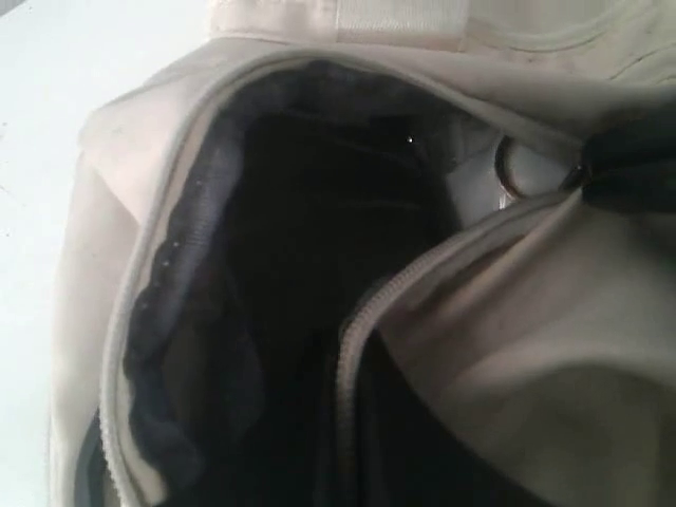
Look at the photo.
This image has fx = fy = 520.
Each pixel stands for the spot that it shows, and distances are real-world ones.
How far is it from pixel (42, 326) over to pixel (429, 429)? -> Approximately 29.3 cm.
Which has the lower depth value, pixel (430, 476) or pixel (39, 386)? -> Pixel (430, 476).
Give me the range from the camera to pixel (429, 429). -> Approximately 7.7 cm.
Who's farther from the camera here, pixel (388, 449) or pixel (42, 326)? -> Pixel (42, 326).
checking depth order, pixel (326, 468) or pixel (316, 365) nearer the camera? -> Pixel (326, 468).
